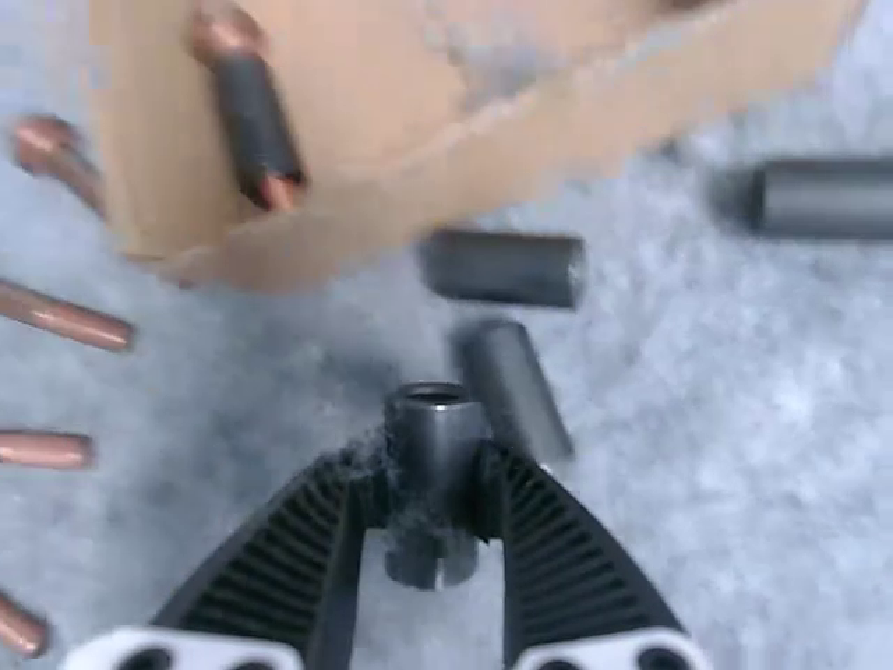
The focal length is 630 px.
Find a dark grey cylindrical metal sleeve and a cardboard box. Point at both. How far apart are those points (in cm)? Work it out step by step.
Dark grey cylindrical metal sleeve: pixel (512, 268), depth ~ 14.8 cm
Cardboard box: pixel (436, 110), depth ~ 17.2 cm
Offset in the image plane ~ 4.9 cm
Depth offset = 17.2 - 14.8 = 2.4 cm
Total distance = sqrt(offset in the image plane**2 + depth offset**2) = sqrt(4.9**2 + 2.4**2) = 5.5 cm
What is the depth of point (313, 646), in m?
0.078
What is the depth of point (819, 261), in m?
0.141
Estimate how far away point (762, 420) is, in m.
0.141
